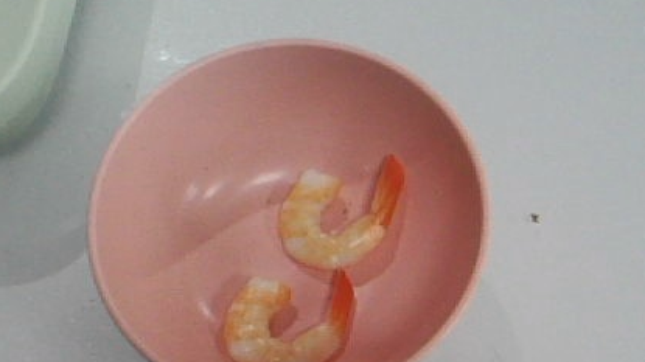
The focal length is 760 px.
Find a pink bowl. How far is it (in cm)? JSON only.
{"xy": [198, 174], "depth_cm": 29.9}
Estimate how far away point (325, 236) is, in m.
0.302
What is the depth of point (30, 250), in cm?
32.5
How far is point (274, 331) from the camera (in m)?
0.289
